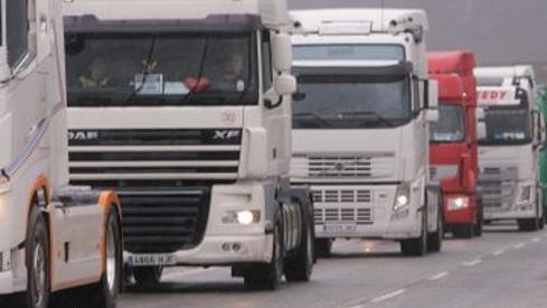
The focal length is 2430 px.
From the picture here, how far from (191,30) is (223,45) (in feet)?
1.21

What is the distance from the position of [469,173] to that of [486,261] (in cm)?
1116

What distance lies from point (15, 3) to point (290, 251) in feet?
36.0

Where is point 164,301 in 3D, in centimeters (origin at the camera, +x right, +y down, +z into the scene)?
(-113, 154, 2542)

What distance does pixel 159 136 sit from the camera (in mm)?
25632

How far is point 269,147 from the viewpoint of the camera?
2653 centimetres

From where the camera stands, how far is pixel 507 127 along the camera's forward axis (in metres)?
55.1

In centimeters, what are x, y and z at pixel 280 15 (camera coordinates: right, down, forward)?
(8, -158, 2762)

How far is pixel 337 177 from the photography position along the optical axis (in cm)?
3661

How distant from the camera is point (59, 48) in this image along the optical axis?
2068cm

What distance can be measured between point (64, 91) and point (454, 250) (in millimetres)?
22551

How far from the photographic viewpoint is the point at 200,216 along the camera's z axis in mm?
25638

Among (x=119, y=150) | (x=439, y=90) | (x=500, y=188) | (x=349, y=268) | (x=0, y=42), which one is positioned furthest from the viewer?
(x=500, y=188)

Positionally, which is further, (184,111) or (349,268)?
(349,268)

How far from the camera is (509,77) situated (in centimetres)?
5622

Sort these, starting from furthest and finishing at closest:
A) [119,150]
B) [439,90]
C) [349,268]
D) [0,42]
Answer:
1. [439,90]
2. [349,268]
3. [119,150]
4. [0,42]

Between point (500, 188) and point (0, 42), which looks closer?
point (0, 42)

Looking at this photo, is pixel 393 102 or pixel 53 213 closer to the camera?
pixel 53 213

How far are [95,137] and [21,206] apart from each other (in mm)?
6698

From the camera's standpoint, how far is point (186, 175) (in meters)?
25.7

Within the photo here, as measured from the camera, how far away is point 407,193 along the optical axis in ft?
122

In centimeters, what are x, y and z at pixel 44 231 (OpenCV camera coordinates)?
(-188, 63, 1989)

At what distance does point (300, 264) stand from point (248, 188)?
161 inches
